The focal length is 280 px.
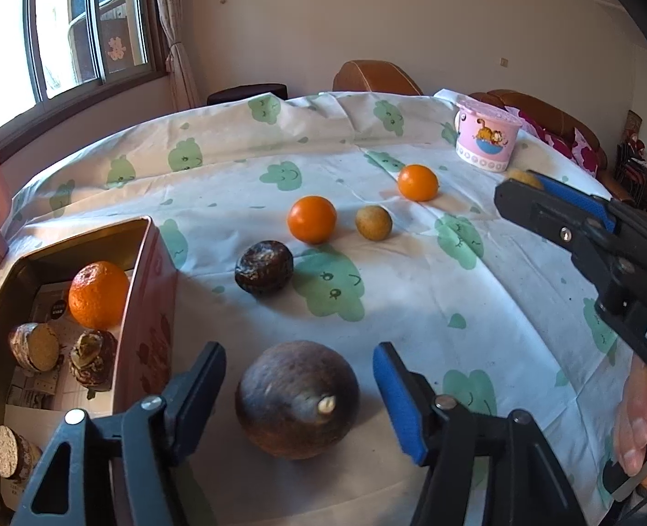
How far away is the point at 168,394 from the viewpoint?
70 mm

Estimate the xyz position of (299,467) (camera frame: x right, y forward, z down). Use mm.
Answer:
(-9, 97, 88)

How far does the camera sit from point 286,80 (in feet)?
6.550

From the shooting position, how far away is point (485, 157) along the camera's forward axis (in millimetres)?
325

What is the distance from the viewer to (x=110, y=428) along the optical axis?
0.054 metres

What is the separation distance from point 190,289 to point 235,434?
10.0cm

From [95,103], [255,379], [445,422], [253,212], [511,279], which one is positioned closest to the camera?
[445,422]

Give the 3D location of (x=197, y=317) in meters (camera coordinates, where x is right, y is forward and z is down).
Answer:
(-0.075, 0.154, 0.033)

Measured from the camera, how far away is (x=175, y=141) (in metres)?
0.294

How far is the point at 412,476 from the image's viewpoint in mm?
93

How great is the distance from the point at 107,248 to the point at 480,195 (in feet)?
1.177

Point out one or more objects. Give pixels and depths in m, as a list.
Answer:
- mandarin (97,293): 0.123 m
- large brown round fruit (297,399): 0.082 m
- pink tin (152,283): 0.132 m
- dark wrinkled fruit (263,267): 0.157 m
- cloud-print tablecloth (422,292): 0.172 m
- small tan fruit (373,222): 0.198 m

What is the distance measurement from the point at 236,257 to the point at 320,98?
294 millimetres

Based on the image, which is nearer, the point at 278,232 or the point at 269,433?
the point at 269,433

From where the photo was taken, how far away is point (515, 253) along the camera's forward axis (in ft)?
0.671

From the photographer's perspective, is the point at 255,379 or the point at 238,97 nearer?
the point at 255,379

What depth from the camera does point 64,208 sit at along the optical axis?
0.237 meters

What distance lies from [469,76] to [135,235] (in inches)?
111.79
